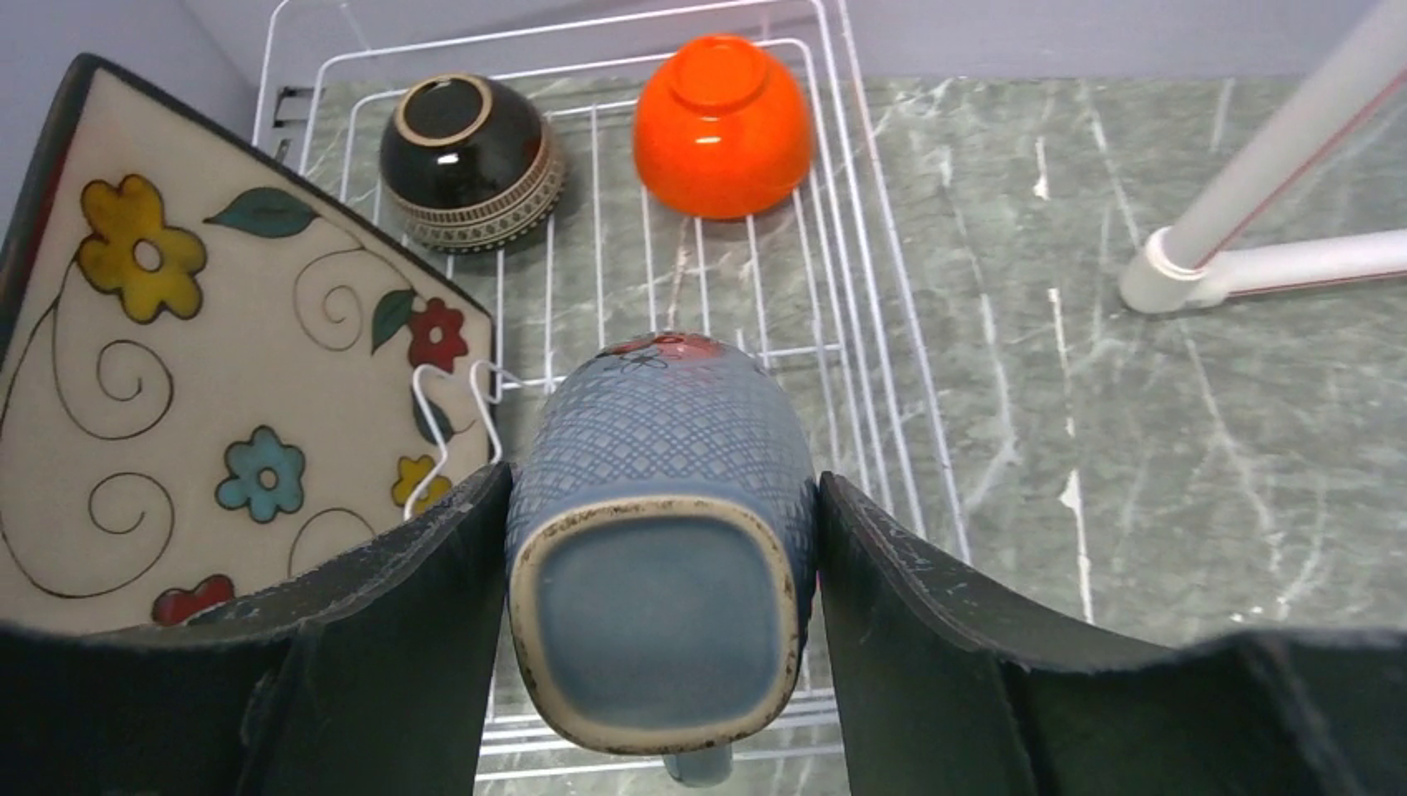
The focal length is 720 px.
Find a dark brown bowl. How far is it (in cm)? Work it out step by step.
Pixel: (472, 153)
Edges: (429, 78), (508, 241)
Size in pixels = sqrt((508 - 429)^2 + (241 - 78)^2) = 181 px
True size: about 9.9 cm
Depth = focal length * true size / size in pixels = 720 * 9.9 / 181 = 39.4 cm
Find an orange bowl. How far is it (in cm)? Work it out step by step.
Pixel: (720, 111)
Edges: (634, 126), (808, 126)
Size in pixels = 808 - 634 = 174 px
True size: about 9.9 cm
Depth = focal length * true size / size in pixels = 720 * 9.9 / 174 = 41.0 cm
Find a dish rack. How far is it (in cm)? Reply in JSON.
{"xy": [783, 282], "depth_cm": 43.2}
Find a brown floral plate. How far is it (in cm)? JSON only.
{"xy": [221, 322], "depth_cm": 25.9}
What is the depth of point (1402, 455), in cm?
36.5
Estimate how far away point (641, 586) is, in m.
0.108
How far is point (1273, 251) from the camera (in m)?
0.383
